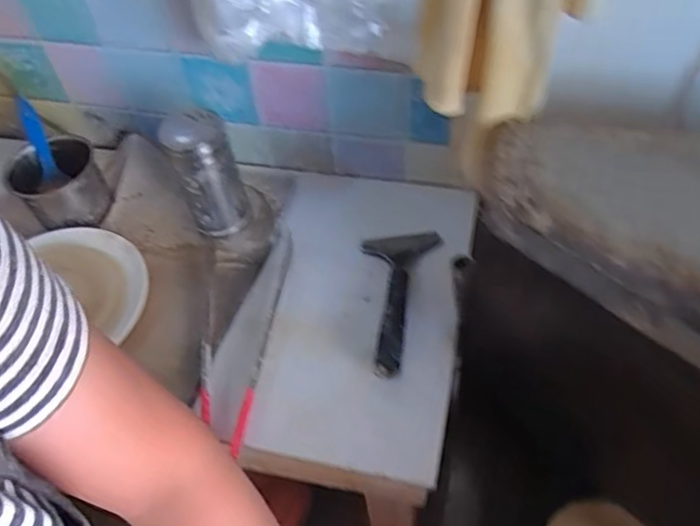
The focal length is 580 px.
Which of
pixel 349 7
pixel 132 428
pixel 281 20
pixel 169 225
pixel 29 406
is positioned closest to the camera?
pixel 29 406

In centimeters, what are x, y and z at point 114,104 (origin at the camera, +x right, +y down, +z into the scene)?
(-35.2, -23.5, 86.9)

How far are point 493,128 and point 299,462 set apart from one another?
1.251 feet

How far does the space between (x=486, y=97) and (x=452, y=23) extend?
0.11m

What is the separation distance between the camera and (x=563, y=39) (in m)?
0.64

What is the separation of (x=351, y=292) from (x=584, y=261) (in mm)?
335

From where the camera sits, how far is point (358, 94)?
74.2cm

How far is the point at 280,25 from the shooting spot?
0.65 metres

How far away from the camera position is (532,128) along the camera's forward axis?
545 mm

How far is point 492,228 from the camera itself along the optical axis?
0.47m

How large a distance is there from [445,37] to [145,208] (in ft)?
1.66

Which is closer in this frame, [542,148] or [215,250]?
[542,148]

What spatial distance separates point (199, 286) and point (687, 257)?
536mm

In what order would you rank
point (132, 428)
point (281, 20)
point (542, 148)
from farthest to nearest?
point (281, 20)
point (542, 148)
point (132, 428)

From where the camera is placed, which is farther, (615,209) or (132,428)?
(615,209)

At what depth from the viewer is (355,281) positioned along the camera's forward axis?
72.8 cm

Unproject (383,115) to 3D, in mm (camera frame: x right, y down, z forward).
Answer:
(43, -191, 758)

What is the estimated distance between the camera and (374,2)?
562 mm

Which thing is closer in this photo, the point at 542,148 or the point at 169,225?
the point at 542,148

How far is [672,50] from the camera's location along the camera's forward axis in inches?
23.84

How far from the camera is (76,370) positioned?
0.977ft

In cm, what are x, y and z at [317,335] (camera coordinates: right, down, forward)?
(-3.8, 8.6, 68.5)

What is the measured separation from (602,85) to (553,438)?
417 millimetres
